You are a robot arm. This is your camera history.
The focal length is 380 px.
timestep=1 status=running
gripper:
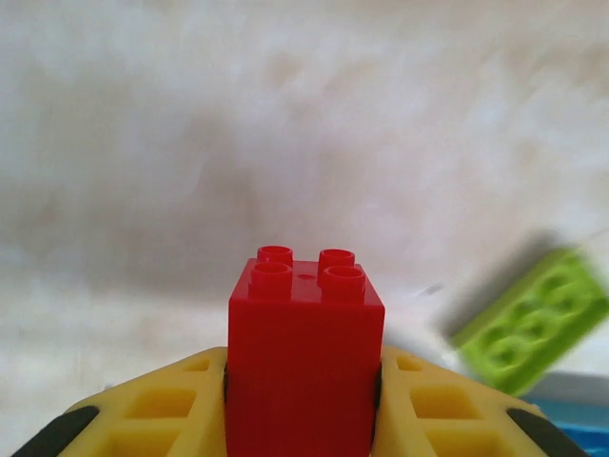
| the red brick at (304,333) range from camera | 8 cm |
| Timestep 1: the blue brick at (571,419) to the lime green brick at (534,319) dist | 4 cm |
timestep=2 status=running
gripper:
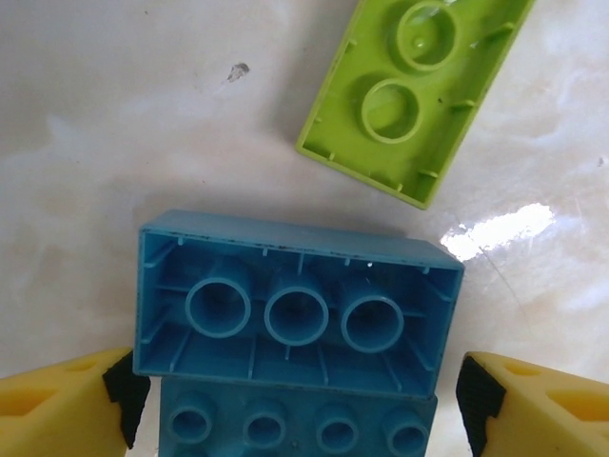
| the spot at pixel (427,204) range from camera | 8 cm |
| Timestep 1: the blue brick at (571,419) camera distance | 15 cm |
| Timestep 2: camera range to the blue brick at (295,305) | 8 cm |
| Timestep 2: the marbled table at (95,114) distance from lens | 9 cm |
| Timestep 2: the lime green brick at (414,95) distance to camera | 8 cm |
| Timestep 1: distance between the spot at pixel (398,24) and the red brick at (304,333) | 14 cm |
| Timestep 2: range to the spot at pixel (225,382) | 8 cm |
